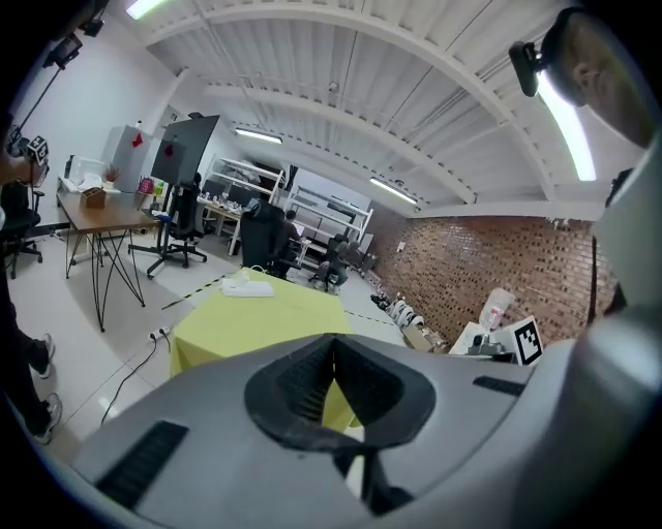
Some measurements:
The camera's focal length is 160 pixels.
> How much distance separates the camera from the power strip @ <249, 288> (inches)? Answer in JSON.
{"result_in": 23.5}
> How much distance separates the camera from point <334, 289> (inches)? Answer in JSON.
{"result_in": 122.6}
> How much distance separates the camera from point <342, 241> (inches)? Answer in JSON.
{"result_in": 128.9}
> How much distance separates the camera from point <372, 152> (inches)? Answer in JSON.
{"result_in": 107.0}
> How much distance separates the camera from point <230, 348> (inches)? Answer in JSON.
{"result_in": 13.4}
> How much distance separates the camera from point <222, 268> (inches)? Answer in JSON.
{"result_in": 82.2}
